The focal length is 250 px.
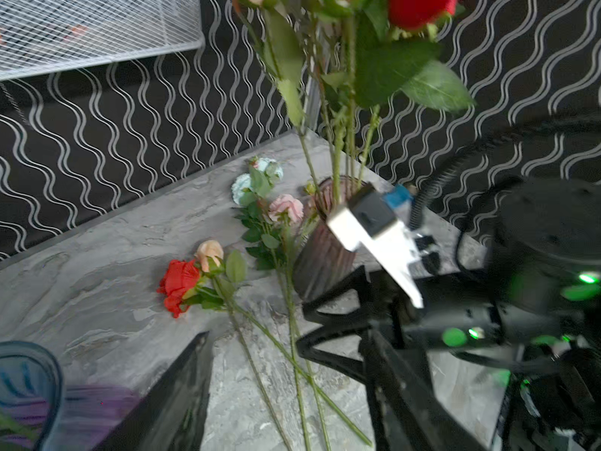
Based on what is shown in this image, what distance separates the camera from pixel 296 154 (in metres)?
0.74

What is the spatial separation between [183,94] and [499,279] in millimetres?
592

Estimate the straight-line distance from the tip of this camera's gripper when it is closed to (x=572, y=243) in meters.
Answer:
0.16

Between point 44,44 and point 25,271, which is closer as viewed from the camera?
point 44,44

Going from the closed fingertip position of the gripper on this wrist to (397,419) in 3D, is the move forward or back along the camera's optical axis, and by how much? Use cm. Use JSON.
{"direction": "back", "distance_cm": 2.7}

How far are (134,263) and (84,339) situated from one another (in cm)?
12.7

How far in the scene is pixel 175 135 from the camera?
554 mm

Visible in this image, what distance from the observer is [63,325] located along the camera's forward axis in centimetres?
38.2

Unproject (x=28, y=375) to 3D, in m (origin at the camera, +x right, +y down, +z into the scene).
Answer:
(-0.200, 0.103, 0.182)

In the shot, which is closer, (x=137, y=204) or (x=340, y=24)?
(x=340, y=24)

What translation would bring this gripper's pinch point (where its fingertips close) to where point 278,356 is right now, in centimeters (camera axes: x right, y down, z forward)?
(-3.1, 14.8, 31.4)

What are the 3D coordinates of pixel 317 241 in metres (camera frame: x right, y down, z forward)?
(0.024, 0.021, 0.381)

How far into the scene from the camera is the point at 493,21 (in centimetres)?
45.6

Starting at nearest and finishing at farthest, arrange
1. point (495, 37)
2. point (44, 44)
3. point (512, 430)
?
point (44, 44) → point (512, 430) → point (495, 37)

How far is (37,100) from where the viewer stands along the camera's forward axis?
14.18 inches

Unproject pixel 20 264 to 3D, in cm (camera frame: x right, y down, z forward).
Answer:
(-48.7, 6.4, 42.0)

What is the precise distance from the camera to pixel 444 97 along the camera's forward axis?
0.601ft

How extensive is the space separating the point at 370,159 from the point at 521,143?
14.21 inches

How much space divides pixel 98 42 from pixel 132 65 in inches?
7.08

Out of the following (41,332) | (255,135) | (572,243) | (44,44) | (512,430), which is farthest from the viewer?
(255,135)

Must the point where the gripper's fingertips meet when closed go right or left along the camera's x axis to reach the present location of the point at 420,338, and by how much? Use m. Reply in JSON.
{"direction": "right", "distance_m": 0.091}

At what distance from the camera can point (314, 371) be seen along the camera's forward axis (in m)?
0.41

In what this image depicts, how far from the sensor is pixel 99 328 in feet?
1.27

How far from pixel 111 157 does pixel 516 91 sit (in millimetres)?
794

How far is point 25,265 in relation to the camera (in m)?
0.42

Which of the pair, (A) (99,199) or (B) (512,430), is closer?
(B) (512,430)

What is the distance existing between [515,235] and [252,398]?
0.37m
